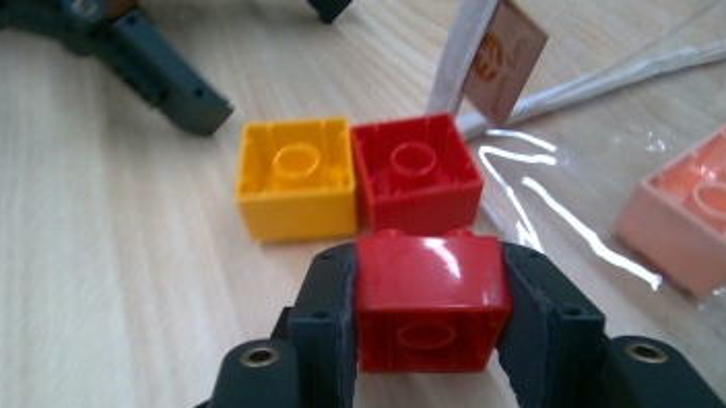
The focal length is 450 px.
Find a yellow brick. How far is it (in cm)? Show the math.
Pixel: (295, 178)
Opposite edges: (292, 120), (298, 241)
Size in pixels = sqrt((298 - 292)^2 + (241 - 120)^2) = 121 px
Physical size: about 3.6 cm
Depth = focal length * physical size / size in pixels = 450 * 3.6 / 121 = 13.4 cm
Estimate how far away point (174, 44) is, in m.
0.204
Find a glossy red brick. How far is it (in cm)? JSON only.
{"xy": [430, 297], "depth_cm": 8.1}
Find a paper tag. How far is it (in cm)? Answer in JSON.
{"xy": [510, 58], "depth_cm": 11.7}
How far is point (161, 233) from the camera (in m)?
0.139
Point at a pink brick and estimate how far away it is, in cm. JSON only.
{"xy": [720, 207], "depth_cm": 11.5}
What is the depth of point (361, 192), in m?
0.123
